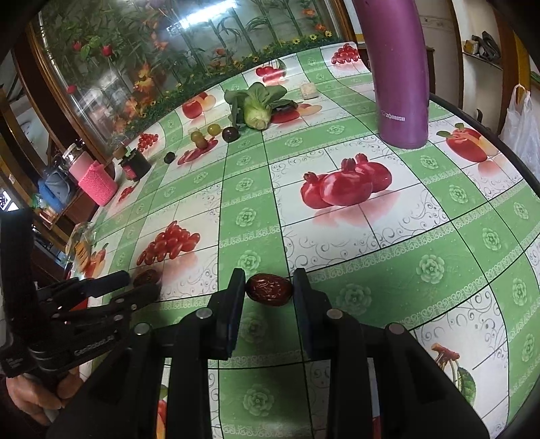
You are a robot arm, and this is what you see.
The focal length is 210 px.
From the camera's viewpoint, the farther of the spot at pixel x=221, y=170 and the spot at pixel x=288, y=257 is the spot at pixel x=221, y=170.
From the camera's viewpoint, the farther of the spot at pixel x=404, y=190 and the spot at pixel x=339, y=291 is the spot at pixel x=404, y=190.
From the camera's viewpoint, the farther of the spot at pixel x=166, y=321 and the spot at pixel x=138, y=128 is the spot at pixel x=138, y=128.
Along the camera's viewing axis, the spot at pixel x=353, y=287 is 5 inches out.
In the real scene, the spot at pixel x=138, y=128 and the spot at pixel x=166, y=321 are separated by 52 inches, point to point.
